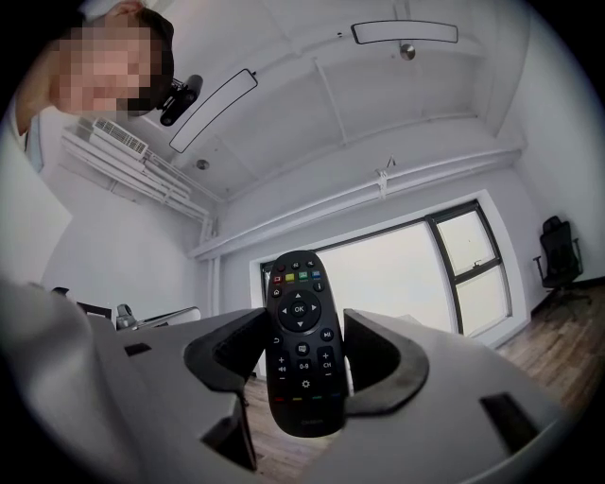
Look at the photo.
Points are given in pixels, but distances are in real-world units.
Next, the distance between the spot at pixel (397, 121) and the spot at pixel (303, 129). 143 centimetres.
Distance, the spot at pixel (396, 211) to the spot at pixel (344, 284)? 110 centimetres.
Less than 230 centimetres between the lens and the spot at pixel (250, 236)? True or false? True.
What depth would a depth sensor at the camera report for the spot at pixel (344, 284)? 179 centimetres.
